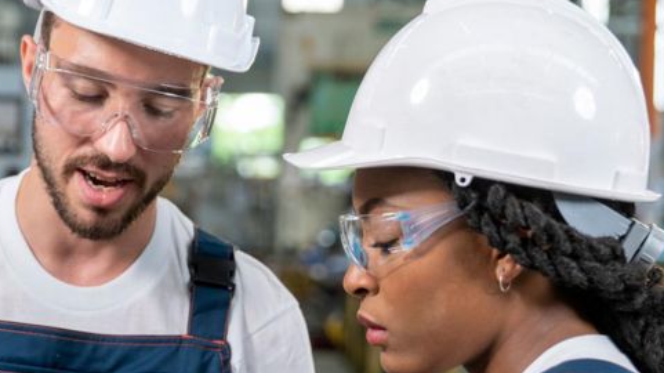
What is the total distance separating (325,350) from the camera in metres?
12.5

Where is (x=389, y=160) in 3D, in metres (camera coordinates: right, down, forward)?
(0.06, -0.02, 1.31)

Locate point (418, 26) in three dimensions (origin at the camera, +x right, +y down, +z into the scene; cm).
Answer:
(9, -16, 138)

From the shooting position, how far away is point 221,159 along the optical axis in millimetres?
18866

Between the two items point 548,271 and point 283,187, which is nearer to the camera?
point 548,271

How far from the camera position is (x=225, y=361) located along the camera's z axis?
1.70 m

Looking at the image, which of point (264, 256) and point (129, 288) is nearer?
point (129, 288)

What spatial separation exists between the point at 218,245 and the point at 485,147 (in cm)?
61

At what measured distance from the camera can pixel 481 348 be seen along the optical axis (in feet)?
4.25

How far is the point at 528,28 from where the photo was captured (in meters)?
1.30

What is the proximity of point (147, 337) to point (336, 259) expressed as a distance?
1111 cm

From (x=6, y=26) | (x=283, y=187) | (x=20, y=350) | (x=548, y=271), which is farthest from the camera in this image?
(x=283, y=187)

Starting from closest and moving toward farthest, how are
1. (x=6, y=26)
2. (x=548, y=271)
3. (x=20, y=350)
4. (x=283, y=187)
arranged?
(x=548, y=271) < (x=20, y=350) < (x=6, y=26) < (x=283, y=187)

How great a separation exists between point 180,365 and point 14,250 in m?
0.27

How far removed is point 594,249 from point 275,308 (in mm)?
649

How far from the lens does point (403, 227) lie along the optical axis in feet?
4.29

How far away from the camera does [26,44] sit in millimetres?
1804

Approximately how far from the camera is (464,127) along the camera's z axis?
1282 millimetres

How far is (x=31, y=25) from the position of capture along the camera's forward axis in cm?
2157

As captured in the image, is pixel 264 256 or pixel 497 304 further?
pixel 264 256

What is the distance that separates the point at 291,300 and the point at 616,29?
571 inches

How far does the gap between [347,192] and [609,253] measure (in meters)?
11.4

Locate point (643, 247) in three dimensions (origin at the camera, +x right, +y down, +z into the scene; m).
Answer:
(0.30, 0.06, 1.30)
